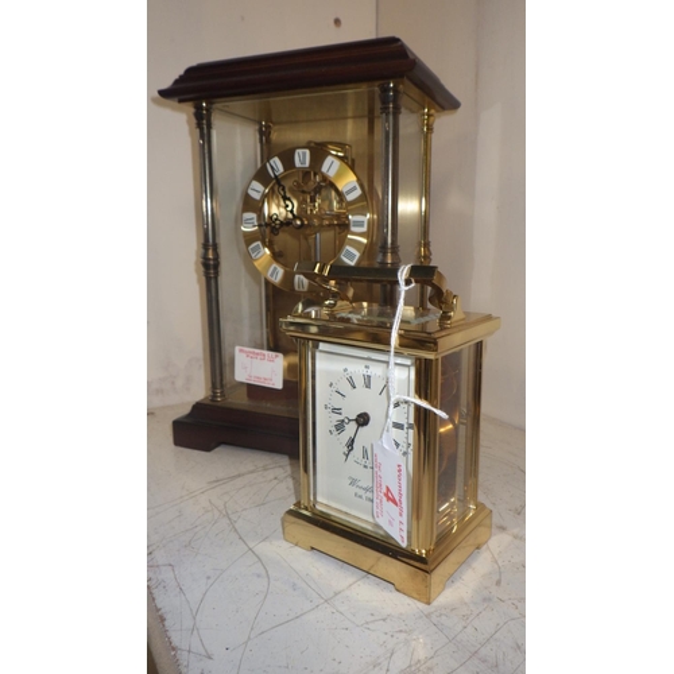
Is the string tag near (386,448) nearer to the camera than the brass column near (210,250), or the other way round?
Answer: string tag
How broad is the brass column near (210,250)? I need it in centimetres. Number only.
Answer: 1.0
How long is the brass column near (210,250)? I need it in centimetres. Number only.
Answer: 17.7
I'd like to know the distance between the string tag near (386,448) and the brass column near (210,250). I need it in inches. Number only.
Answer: 8.0
